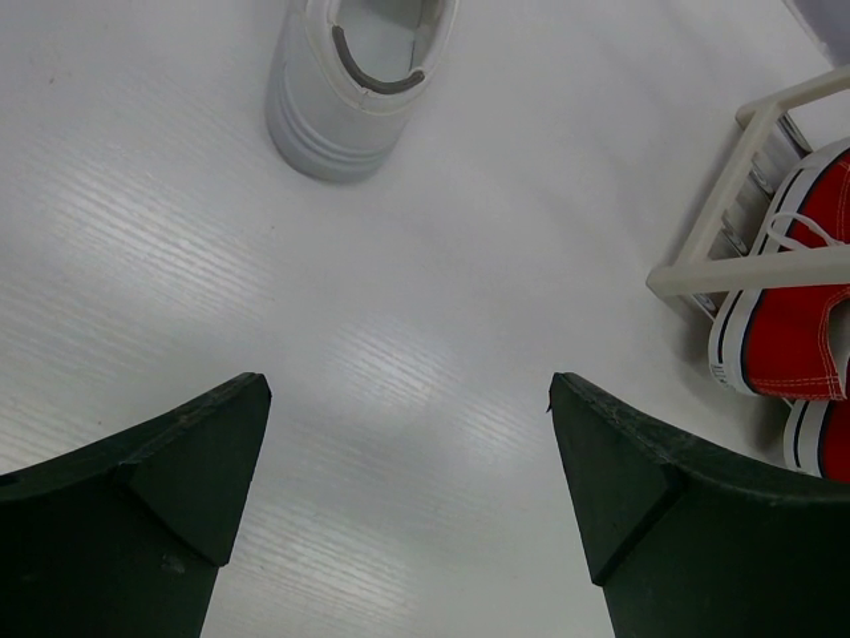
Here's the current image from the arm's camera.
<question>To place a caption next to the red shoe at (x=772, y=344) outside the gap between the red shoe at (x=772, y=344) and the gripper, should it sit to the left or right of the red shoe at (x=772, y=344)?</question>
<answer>right</answer>
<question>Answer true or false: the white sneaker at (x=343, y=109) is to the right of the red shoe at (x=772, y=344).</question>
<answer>false</answer>
